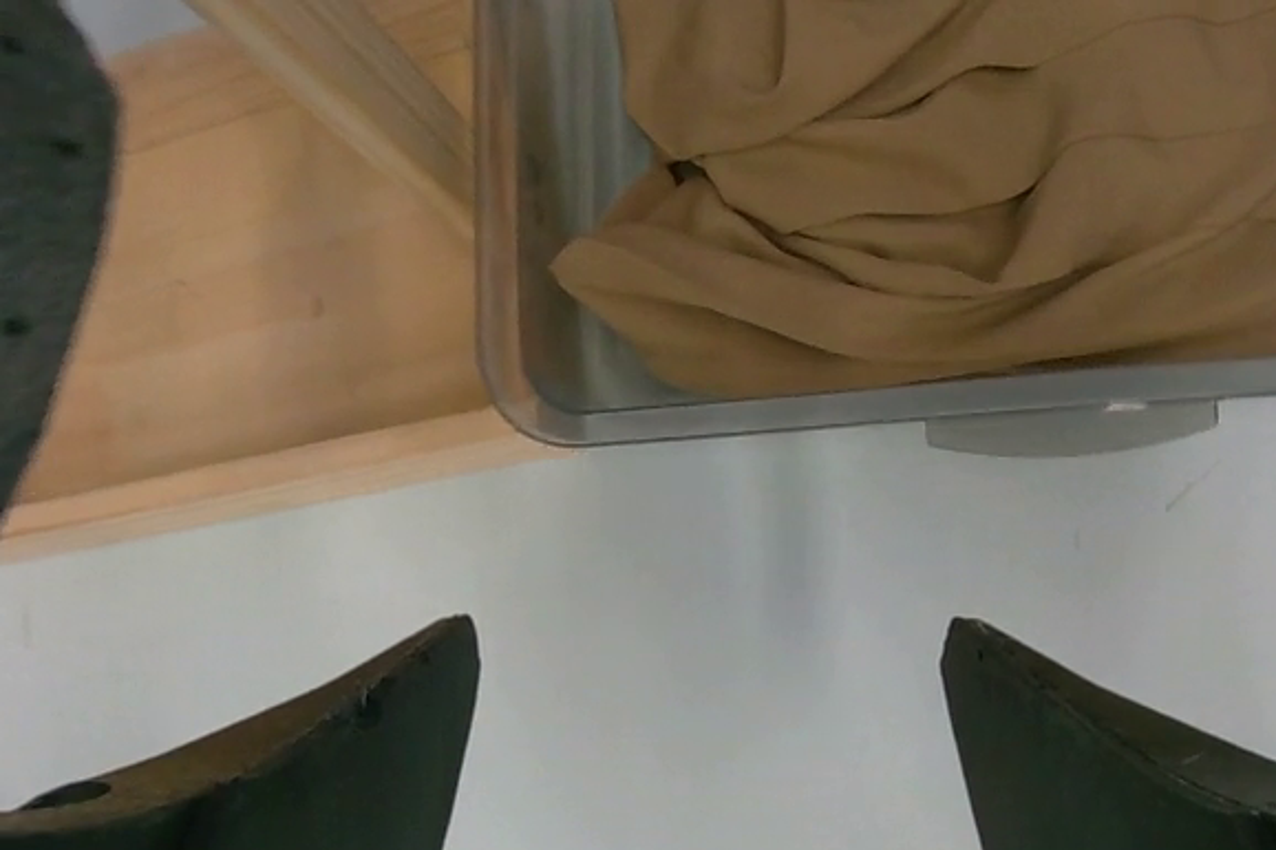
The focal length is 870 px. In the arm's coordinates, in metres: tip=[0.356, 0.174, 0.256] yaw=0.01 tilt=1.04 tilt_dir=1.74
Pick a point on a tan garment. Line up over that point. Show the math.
Tan garment: at (939, 188)
Spot straight below the gripper: (857, 641)
Offset right in the picture ≈ 0.042 m
Offset up in the picture ≈ 0.165 m
Picture right, in the arm's axes = (cos(yaw), sin(yaw)) = (cos(0.01), sin(0.01)) = (1.000, 0.010)
Picture up, in the arm's axes = (-sin(yaw), cos(yaw)) = (-0.010, 1.000)
Move = offset right × picture right + offset up × picture up = 0.042 × (1.000, 0.010) + 0.165 × (-0.010, 1.000) = (0.040, 0.165) m
Target = tip + move = (0.356, 0.174) + (0.040, 0.165) = (0.396, 0.339) m
Length of the move = √(0.040² + 0.165²) = 0.170 m
Lined up already (within 0.02 m)? 0.170 ≥ 0.02, so no
